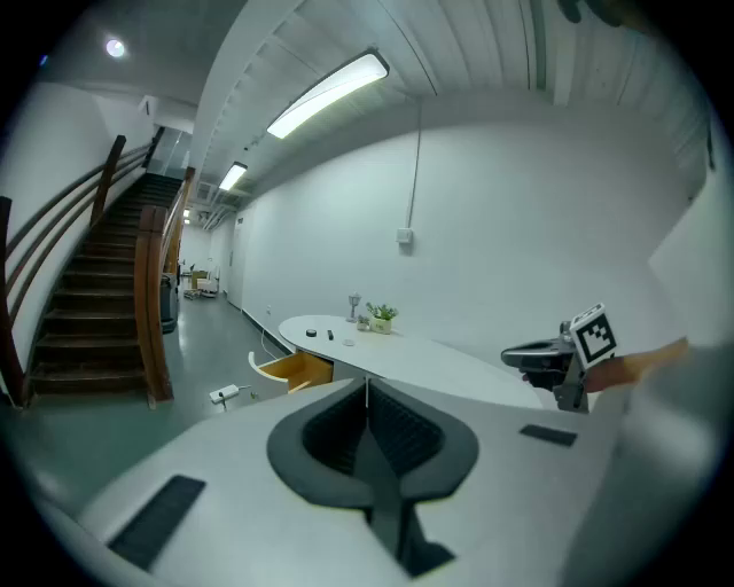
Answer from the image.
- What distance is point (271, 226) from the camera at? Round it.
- Around 2.2 m.
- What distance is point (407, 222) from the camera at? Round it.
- Around 1.0 m.
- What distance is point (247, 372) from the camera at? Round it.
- Around 1.4 m.
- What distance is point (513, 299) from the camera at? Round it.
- Around 0.7 m.
